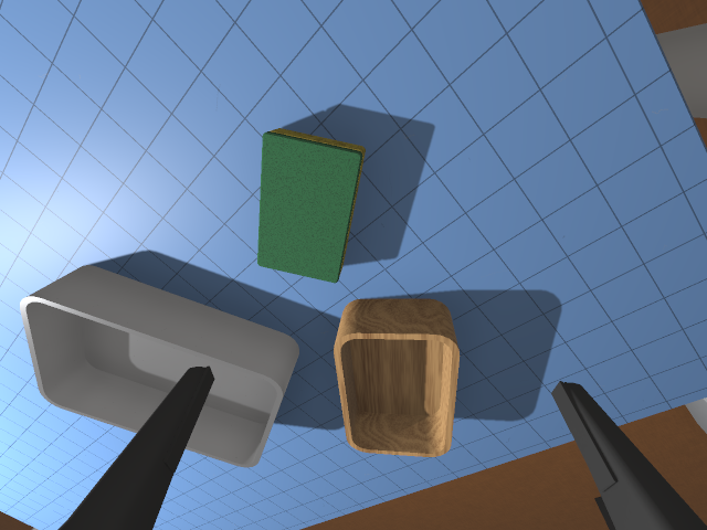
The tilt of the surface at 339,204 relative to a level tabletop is 0°.
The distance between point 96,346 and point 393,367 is 322 mm.
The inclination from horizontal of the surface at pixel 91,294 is 90°.
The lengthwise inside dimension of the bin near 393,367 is 139 mm.
